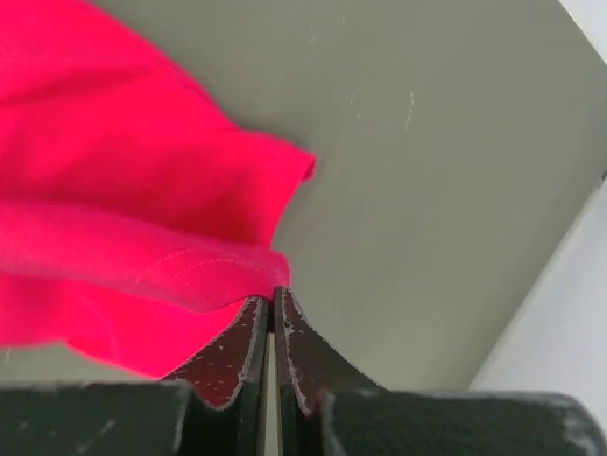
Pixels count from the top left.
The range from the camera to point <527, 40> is 38.4 centimetres.
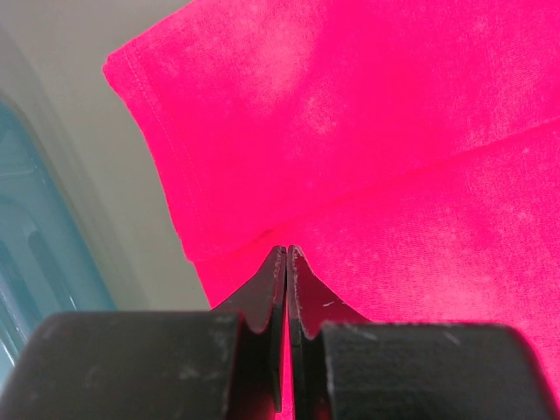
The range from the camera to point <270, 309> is 8.0 centimetres.
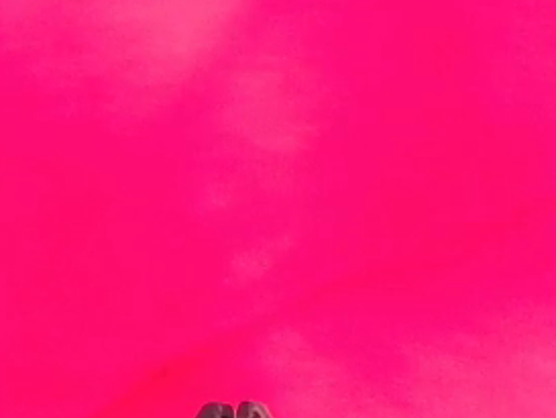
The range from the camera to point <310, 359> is 17.9 centimetres.
